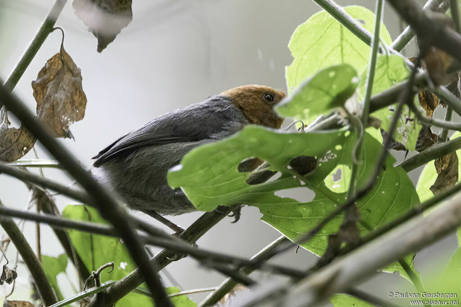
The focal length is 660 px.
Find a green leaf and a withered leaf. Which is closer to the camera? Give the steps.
Green leaf: pixel (287, 212), depth ~ 31.1 cm
Withered leaf: pixel (59, 94), depth ~ 37.7 cm
Compare the depths: 31.1 < 37.7
Answer: green leaf
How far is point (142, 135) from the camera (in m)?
0.500
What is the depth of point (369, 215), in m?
0.298
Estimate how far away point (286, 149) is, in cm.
26.8
